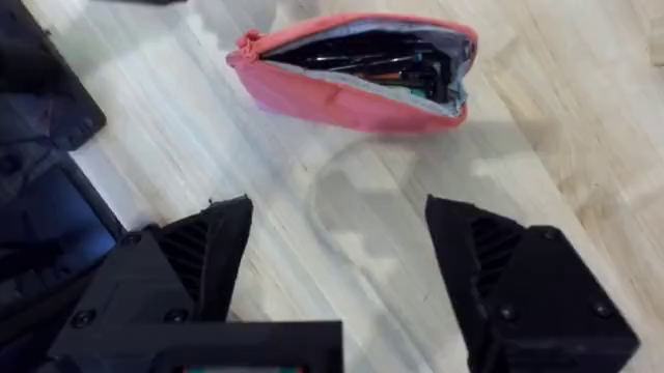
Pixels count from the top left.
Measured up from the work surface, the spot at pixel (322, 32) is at eighty-eight millimetres.
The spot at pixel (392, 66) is thirty-four millimetres above the work surface.
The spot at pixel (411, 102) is eighty-four millimetres above the work surface.
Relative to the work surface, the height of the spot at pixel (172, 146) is zero millimetres.
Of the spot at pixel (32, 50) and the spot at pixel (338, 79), the spot at pixel (32, 50) is lower.
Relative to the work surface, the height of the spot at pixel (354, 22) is ninety-two millimetres.
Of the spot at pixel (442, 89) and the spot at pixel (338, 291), the spot at pixel (442, 89) is higher.
